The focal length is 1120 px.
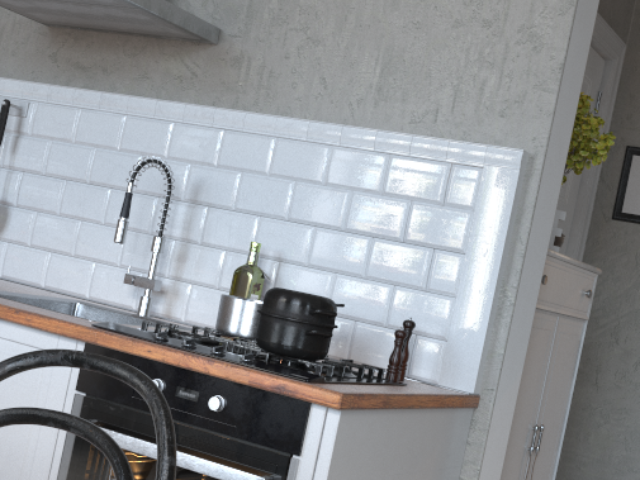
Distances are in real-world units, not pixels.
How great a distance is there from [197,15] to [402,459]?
1.66 m

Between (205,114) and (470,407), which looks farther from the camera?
(205,114)

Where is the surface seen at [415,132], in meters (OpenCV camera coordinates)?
(0.27, -0.30, 3.16)

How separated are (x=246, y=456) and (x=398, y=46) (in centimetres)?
136

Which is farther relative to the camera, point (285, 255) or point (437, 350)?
point (285, 255)

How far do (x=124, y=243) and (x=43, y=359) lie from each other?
2013mm

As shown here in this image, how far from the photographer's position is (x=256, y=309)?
9.27ft

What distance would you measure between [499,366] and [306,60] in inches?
43.2

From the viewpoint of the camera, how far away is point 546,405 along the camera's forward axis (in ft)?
11.4

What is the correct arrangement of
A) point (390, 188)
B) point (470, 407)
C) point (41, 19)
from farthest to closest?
point (41, 19) > point (390, 188) > point (470, 407)

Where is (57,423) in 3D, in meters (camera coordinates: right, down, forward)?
(-0.34, 0.24, 1.50)

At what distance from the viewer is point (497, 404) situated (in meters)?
2.97

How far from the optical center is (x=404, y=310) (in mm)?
3055

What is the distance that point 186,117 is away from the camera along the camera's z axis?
3.51 m

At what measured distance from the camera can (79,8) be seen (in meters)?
3.43

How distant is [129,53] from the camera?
12.2 ft

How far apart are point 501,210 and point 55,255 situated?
1533mm

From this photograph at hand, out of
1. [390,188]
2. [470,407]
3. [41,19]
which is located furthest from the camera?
[41,19]

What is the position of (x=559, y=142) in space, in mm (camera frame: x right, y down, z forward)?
(654, -267, 3038)

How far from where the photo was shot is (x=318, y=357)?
2543 mm

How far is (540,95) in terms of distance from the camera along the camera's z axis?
2.99 meters

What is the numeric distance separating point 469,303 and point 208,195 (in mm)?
917

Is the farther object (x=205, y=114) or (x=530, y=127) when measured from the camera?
(x=205, y=114)
